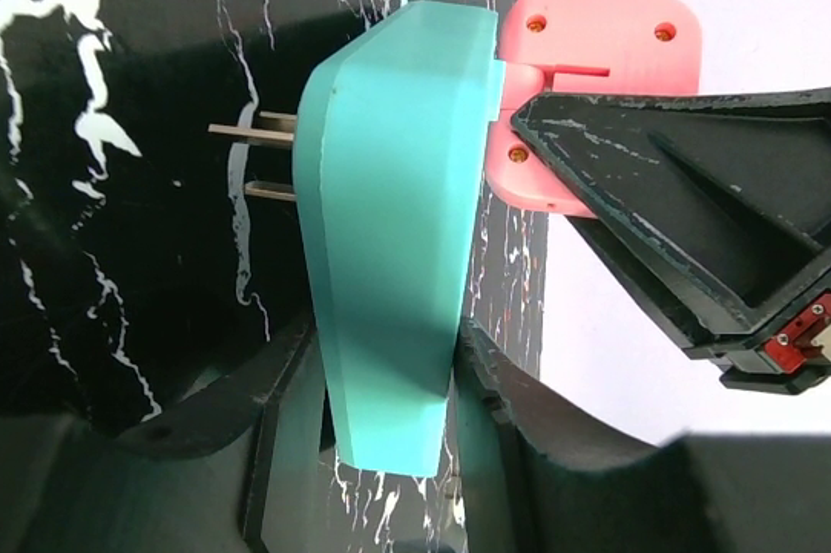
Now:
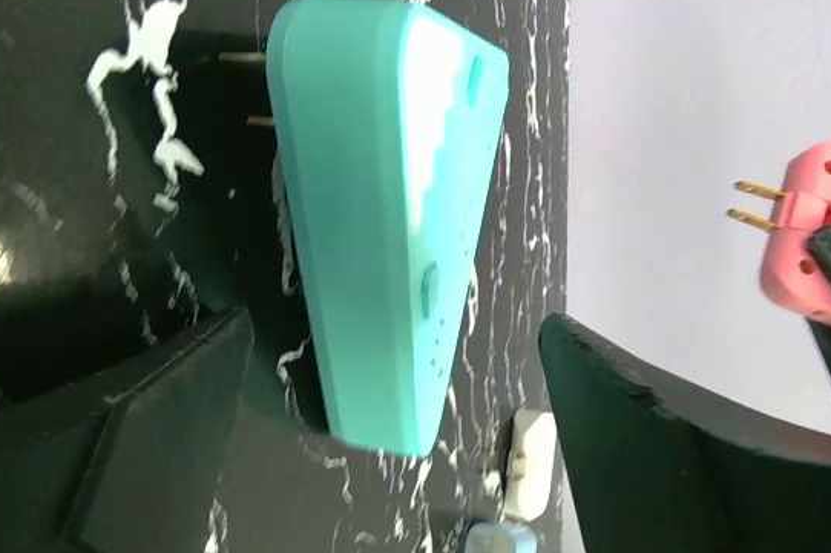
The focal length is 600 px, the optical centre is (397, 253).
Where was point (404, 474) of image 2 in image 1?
[368, 508]
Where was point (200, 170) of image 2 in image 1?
[135, 155]
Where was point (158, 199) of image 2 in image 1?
[78, 185]
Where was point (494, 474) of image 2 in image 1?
[460, 500]
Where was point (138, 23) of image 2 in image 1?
out of view
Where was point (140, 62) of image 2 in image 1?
[59, 10]
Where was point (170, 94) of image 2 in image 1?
[100, 56]
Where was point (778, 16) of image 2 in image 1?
[769, 34]
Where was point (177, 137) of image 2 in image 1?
[106, 112]
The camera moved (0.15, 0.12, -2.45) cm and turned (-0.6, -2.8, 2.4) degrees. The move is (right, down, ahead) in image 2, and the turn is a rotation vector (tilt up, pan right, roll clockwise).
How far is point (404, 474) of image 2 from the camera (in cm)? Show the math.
In image 1: (368, 508)
Lens distortion: small
Corrected for the turn = (368, 508) rotated by (0.6, 2.8, -2.4) degrees = (408, 501)
Parallax in y = 501 - 474 = 27 px
Pixels from centre = 501 - 253 = 248 px
Depth = (focal length × move down - pixels from centre × move ahead) / parallax = (600 × 0.12 - 248 × (-2.45)) / 27 = (72 - (-607.6)) / 27 = 679.6 / 27 = 25.2 cm
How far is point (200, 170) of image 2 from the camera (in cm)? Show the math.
In image 1: (135, 155)
Lens distortion: small
Corrected for the turn = (135, 155) rotated by (0.6, 2.8, -2.4) degrees = (165, 161)
Parallax in x = 165 - 200 = -35 px
Pixels from centre = 165 - 397 = -232 px
Depth = (focal length × move right - pixels from centre × move ahead) / parallax = (600 × 0.15 - (-232) × (-2.45)) / (-35) = (90 - 568.4) / (-35) = -478.4 / (-35) = 13.7 cm
